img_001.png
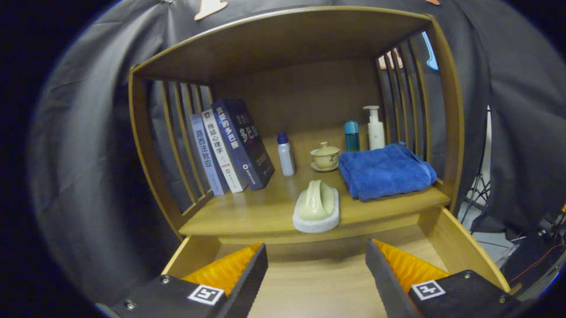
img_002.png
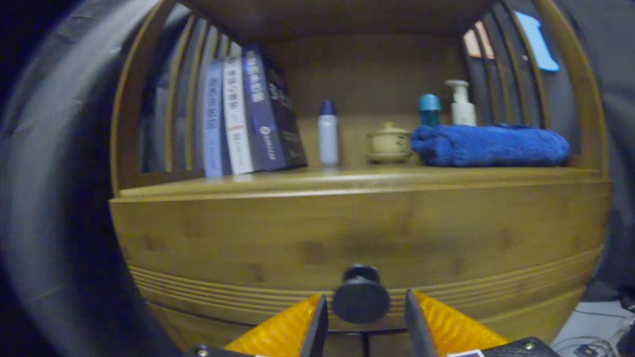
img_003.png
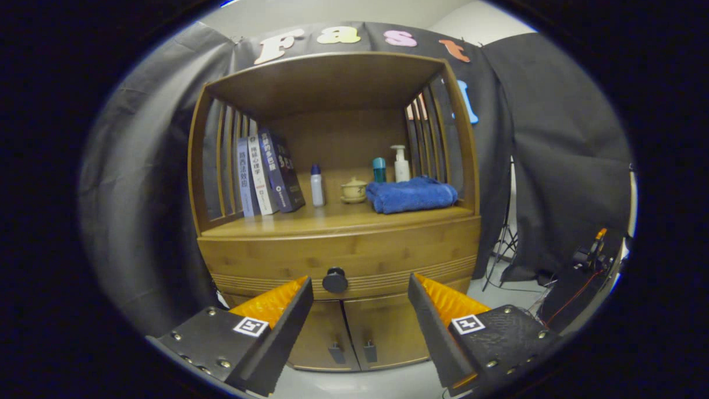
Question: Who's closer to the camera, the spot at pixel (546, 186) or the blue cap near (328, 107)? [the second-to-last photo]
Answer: the spot at pixel (546, 186)

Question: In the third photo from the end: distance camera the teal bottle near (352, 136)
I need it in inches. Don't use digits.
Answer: nineteen inches

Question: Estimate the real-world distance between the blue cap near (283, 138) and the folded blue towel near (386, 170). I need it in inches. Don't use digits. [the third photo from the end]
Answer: eleven inches

